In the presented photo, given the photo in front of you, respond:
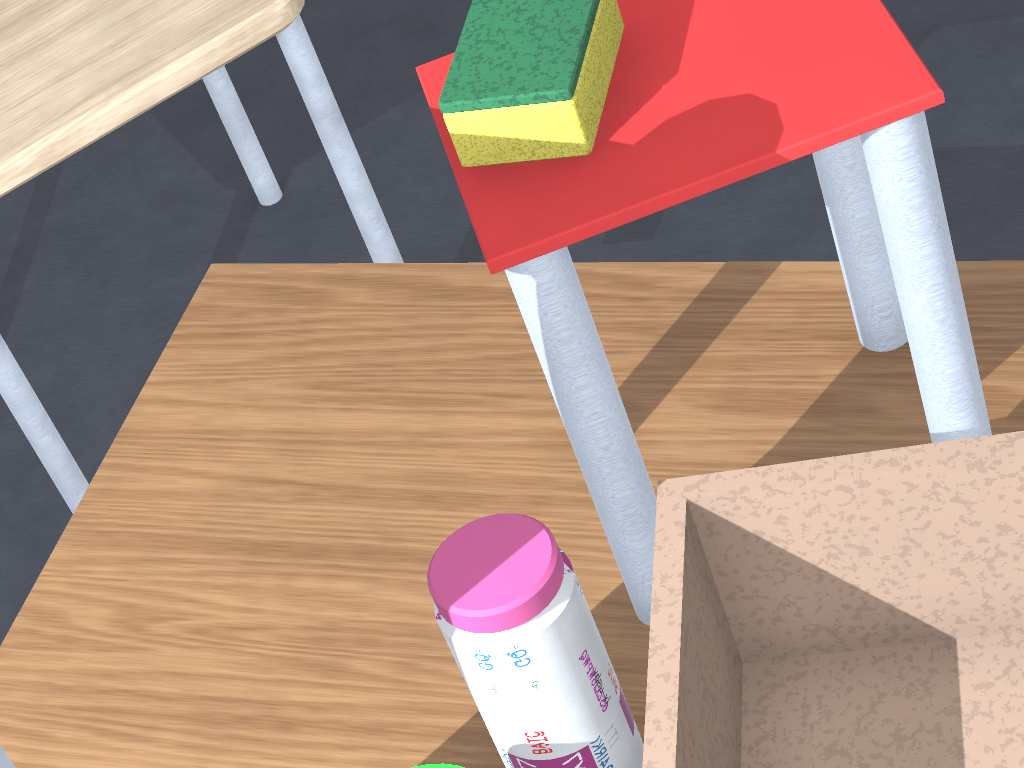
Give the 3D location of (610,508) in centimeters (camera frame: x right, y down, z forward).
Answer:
(4.6, 5.8, 109.4)

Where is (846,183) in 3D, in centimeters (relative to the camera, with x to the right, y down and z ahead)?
(16.6, -9.9, 116.5)

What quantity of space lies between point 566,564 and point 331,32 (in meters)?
1.995

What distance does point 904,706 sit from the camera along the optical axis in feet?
3.514

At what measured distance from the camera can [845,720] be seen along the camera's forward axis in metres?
1.075

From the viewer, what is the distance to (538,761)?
1.045m

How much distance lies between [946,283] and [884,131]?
0.094 m

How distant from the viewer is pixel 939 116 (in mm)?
2472

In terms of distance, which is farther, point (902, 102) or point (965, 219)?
point (965, 219)

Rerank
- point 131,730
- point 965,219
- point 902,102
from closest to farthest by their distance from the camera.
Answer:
point 902,102 < point 131,730 < point 965,219

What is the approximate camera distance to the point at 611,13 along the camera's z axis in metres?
1.054

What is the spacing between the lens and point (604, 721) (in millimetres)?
1044

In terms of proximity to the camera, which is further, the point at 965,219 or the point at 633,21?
the point at 965,219

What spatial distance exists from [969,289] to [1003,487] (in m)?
0.261

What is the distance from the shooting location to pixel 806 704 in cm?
108.8

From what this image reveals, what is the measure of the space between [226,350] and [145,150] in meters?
1.500

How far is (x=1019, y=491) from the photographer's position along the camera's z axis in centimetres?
101.8

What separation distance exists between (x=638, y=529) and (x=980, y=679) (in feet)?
0.561

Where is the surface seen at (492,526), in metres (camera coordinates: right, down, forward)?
(-0.008, 0.062, 1.015)

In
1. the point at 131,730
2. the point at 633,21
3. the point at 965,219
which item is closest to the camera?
the point at 633,21

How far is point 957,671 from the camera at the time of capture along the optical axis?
3.532 ft

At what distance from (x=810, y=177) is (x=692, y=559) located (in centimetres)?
147.7
